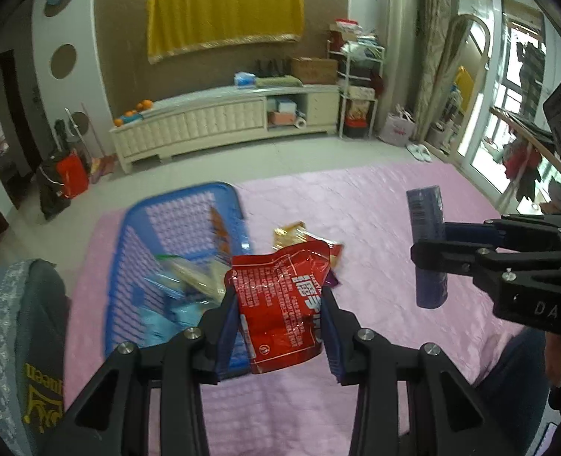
**Is there a cream cabinet in this image?**
Yes

**Is a red snack pouch visible?**
Yes

**At which pixel can you see the pink mat, and how far away, in meters?**
(x=386, y=204), 0.46 metres

**is the camera less than 0.6 metres away from the spot at (x=222, y=43)**
No

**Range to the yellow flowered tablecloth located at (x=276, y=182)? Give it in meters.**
I can't find the yellow flowered tablecloth in this picture.

**Estimate the distance between the camera and the spot at (x=134, y=98). Give it in meters.**
~1.30 metres

